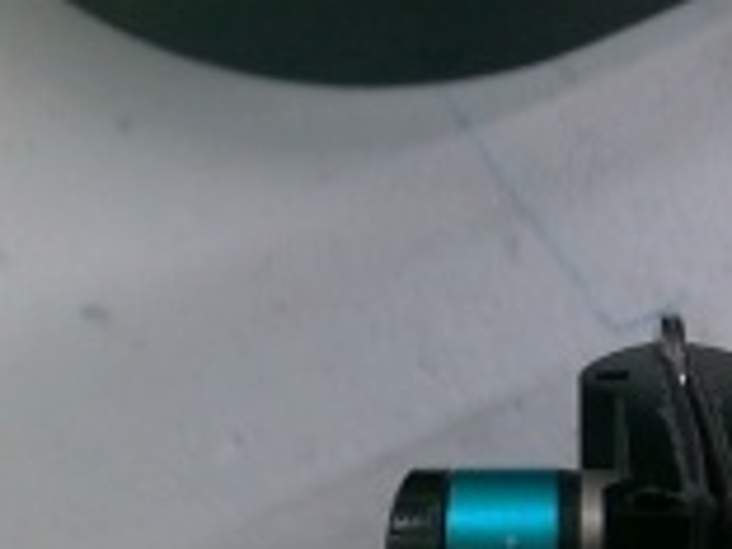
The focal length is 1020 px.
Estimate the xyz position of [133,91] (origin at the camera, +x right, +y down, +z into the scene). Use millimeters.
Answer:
(-34, -27, 169)

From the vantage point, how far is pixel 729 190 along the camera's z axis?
15.6cm

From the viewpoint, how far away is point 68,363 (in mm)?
150

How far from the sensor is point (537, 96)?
0.544 feet

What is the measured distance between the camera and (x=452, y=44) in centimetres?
16.0

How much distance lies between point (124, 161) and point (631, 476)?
10.3 centimetres

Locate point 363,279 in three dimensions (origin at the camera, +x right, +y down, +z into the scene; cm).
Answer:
(0.0, 0.1, 15.3)

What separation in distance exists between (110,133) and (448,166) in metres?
0.050

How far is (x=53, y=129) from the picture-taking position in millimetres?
167

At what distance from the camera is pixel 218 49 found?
16.5 centimetres

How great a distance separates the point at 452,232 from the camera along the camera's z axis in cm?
15.6

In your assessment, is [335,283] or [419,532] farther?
[335,283]

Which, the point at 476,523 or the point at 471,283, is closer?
the point at 476,523

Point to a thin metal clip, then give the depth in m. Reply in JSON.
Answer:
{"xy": [673, 340], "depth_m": 0.123}

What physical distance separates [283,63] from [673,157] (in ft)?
0.202

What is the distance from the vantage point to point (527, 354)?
14.6 centimetres

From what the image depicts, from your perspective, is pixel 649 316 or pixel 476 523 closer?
pixel 476 523
